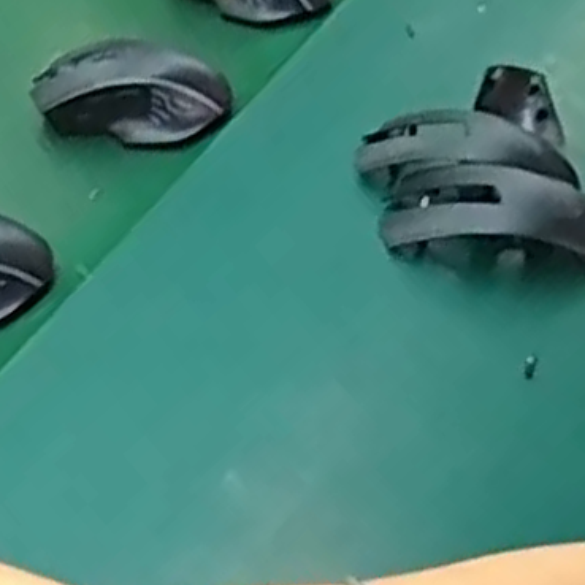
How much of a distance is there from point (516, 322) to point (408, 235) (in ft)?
0.243

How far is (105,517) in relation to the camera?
0.477 meters

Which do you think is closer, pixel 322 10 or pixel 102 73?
pixel 102 73

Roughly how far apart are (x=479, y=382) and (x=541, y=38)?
0.263 m

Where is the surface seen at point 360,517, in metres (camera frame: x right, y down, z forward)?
(0.031, 0.101, 0.493)

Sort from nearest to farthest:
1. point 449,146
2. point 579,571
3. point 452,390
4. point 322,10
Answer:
point 579,571 → point 452,390 → point 449,146 → point 322,10

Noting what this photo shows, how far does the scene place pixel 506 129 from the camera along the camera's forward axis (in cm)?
61.3

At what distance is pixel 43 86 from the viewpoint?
2.210 ft

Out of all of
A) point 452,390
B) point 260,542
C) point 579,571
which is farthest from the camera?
point 452,390

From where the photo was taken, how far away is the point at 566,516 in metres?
0.526

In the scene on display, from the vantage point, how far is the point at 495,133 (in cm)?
60.9

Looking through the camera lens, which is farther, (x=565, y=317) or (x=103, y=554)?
(x=565, y=317)

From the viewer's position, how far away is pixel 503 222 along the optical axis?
1.848 feet

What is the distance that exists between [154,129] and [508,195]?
8.53 inches

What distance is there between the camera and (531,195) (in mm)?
574

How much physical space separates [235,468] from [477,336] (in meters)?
0.145

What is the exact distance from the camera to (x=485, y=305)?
55.8 centimetres

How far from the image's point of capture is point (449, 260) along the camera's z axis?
1.876 feet

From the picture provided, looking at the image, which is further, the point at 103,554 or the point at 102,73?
the point at 102,73

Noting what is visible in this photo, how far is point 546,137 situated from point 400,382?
0.178 meters

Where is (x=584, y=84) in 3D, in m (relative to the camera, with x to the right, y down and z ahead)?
(0.174, -0.124, 0.690)

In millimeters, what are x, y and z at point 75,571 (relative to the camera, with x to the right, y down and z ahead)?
(-95, 122, 472)

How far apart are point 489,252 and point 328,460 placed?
5.55 inches
